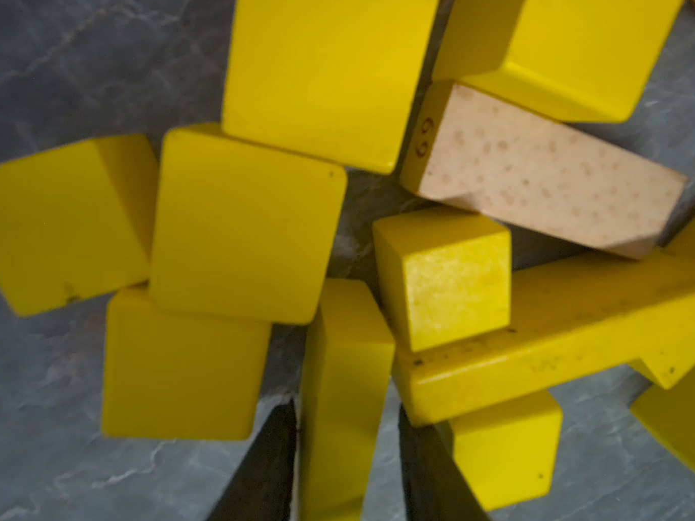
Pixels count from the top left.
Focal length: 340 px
Test item: indicate whether the small yellow block near x=442, y=248 is located left or right of the gripper.
=> right
Camera frame question: should the TCP go up or down to point at the small yellow block near x=442, y=248?
=> up
Give the straight-line distance between the yellow bar near x=597, y=307 and the tool tip. (Unit: cm) Digits only.
=> 7.2
How far into the scene is the small yellow block near x=442, y=248, counting from the camera (cm)? Digits only.
=> 7.3
